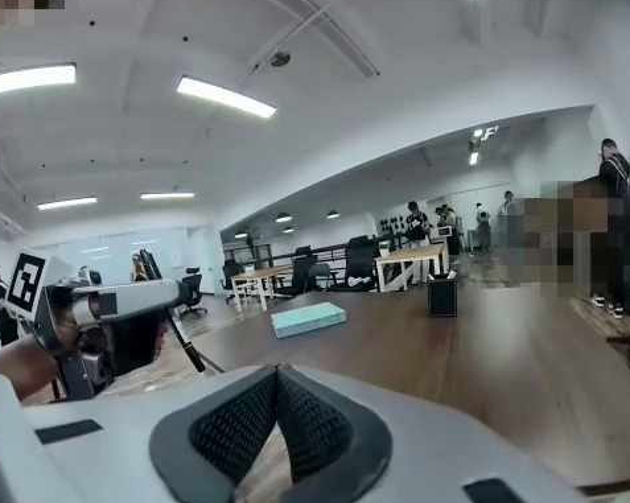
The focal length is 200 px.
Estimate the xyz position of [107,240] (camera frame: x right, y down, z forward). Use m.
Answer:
(-4.802, -0.352, 3.192)

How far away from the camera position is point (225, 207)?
205.03 inches

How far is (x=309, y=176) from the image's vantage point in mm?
3444

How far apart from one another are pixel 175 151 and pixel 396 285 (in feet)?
16.730

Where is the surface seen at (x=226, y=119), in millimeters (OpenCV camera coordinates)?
(-1476, -2398, 3004)

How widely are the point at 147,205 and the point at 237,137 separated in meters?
2.930

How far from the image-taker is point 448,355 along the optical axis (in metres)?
0.381

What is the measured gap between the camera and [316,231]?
5.676 m

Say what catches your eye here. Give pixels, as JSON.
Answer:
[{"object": "marker", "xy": [185, 351]}]

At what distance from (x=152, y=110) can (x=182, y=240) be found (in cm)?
330.2

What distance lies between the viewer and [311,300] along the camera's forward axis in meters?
1.068

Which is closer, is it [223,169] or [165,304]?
[165,304]

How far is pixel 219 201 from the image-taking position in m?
5.332

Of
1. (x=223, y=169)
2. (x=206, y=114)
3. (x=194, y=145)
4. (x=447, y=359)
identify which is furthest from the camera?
(x=223, y=169)

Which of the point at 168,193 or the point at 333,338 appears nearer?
the point at 333,338

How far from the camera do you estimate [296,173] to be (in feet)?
11.881

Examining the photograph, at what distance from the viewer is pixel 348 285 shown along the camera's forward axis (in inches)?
102.57

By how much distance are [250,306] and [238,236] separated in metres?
2.221
